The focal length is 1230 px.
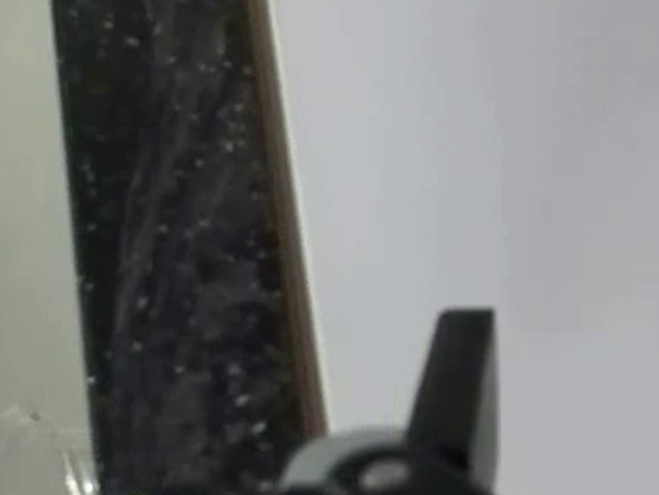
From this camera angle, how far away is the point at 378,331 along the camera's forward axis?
183mm

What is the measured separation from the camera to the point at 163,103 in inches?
10.22

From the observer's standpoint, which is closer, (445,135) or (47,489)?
(445,135)

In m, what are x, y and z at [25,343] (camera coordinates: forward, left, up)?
(0.890, 0.197, -0.063)

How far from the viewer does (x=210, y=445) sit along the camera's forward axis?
0.791 ft

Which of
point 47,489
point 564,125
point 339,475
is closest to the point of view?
point 339,475

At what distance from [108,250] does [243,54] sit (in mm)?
48

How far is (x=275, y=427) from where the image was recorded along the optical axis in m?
0.240

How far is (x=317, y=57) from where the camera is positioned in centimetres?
19.5

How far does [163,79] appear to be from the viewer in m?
0.261

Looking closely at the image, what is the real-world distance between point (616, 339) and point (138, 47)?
0.129 m

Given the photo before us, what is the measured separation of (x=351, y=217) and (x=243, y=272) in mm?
64

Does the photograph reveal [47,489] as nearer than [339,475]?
No

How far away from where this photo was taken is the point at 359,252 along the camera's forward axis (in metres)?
0.186

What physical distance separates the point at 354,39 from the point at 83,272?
0.087 m

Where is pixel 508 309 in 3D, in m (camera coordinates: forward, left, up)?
(0.181, -0.026, -0.009)

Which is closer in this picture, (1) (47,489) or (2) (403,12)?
(2) (403,12)

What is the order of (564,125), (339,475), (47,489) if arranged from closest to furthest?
(339,475), (564,125), (47,489)

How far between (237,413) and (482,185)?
80 mm

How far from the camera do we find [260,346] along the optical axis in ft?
0.802

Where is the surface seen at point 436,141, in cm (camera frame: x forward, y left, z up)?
(18.8, -1.6, 1.6)

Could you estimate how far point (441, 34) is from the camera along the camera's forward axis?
0.632 ft

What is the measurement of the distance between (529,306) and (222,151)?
0.309 ft
